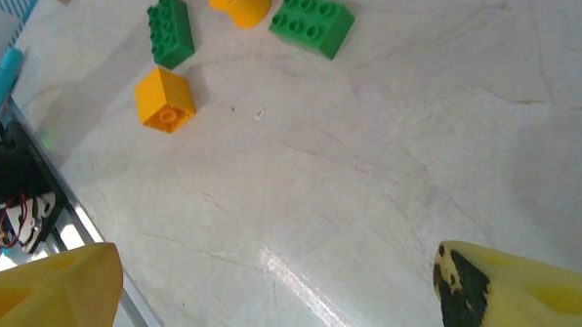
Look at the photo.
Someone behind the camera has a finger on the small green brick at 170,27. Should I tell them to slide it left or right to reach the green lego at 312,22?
right

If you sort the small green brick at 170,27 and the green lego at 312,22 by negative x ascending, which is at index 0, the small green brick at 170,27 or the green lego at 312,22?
the green lego

